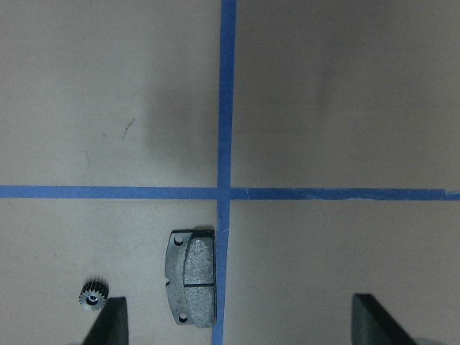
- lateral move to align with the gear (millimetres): 109 to the left
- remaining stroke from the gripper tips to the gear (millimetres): 137
